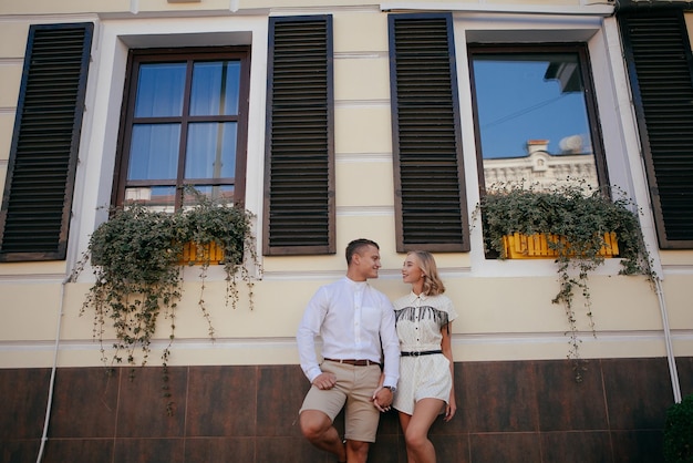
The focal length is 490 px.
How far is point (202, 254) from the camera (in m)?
4.051
